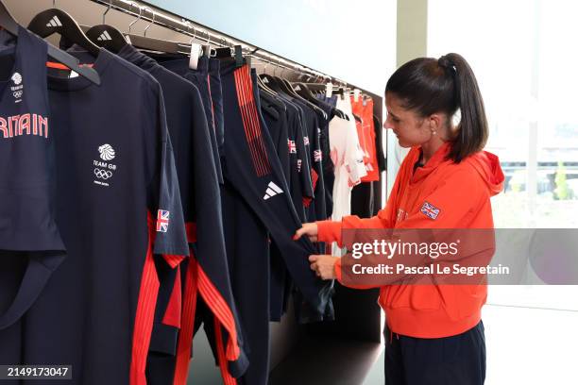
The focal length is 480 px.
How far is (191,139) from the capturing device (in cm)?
118

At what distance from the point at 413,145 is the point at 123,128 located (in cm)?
102

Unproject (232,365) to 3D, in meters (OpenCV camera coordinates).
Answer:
(-0.14, 0.44, 1.22)

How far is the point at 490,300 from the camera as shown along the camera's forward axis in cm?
532

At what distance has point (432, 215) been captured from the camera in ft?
4.79

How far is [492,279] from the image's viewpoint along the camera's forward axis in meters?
5.44

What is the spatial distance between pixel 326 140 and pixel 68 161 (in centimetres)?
143

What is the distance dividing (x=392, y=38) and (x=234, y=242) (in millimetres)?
3386

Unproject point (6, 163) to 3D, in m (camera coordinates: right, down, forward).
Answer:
(-0.50, -0.05, 0.85)

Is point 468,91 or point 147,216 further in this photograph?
point 468,91

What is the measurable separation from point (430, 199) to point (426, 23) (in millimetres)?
3940

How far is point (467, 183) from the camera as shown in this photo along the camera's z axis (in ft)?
4.78

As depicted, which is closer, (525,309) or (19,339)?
(19,339)

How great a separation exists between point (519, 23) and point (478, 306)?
4.39 m

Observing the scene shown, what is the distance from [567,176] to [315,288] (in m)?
4.45

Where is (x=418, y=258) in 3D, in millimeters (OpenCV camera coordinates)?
(420, 212, 1553)

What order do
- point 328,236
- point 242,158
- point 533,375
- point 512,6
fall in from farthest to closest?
1. point 512,6
2. point 533,375
3. point 328,236
4. point 242,158

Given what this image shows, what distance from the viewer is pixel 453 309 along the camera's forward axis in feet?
4.91

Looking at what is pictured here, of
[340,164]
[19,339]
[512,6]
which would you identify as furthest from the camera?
[512,6]

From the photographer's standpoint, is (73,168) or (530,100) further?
(530,100)

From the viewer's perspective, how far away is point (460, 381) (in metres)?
1.52

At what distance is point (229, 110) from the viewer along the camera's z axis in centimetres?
142

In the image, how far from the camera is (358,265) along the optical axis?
1.62m
